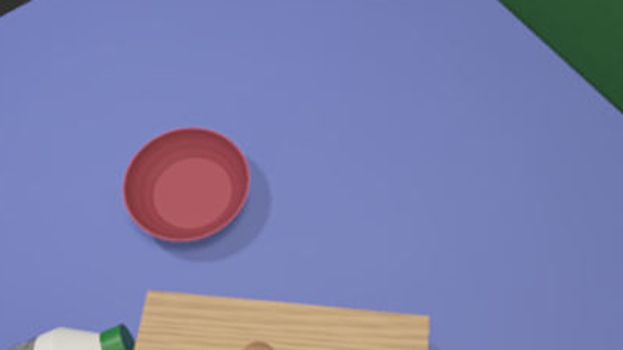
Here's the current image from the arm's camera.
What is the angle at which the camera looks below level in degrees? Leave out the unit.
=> 64
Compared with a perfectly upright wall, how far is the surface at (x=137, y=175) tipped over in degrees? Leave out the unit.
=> 37
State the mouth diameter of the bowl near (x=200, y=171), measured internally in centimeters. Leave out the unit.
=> 8.9
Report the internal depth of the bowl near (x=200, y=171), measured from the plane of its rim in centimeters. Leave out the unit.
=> 1.8
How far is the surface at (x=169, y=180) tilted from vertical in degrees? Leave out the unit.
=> 89
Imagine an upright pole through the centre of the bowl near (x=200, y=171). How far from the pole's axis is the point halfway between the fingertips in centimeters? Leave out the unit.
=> 20.9
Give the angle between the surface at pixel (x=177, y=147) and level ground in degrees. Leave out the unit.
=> 47
